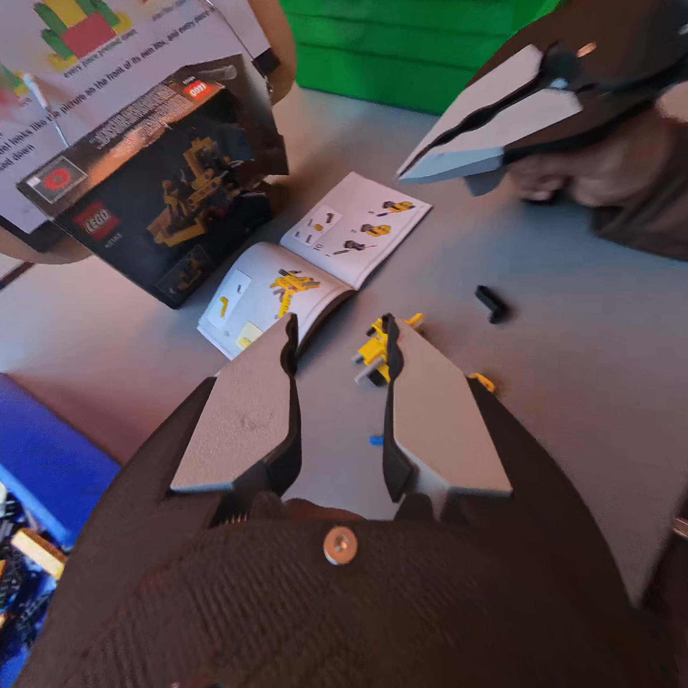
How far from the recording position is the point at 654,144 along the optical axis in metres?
0.190

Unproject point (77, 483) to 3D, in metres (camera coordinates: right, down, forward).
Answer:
(-0.144, 0.075, 0.156)

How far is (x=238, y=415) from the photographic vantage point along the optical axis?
0.079 metres

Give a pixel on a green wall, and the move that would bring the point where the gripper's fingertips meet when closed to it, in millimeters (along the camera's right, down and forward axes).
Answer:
(372, 44), offset (31, -308, 159)

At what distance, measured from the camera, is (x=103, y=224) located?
7.44 inches

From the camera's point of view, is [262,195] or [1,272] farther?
[1,272]

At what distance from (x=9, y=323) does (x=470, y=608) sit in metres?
0.462

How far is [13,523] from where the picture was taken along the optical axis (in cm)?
21.5

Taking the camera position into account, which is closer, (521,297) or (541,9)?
(521,297)

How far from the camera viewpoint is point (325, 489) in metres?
0.200

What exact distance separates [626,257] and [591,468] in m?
0.175

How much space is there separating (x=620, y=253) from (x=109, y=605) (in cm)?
34.7

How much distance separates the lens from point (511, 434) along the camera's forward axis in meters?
0.074

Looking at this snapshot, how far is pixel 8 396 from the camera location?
0.717 feet

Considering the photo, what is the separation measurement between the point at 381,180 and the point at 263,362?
0.290m

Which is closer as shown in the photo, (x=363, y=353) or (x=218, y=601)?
(x=218, y=601)

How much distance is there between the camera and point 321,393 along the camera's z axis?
0.228 m

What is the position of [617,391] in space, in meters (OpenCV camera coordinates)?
(0.187, 0.032, 0.198)
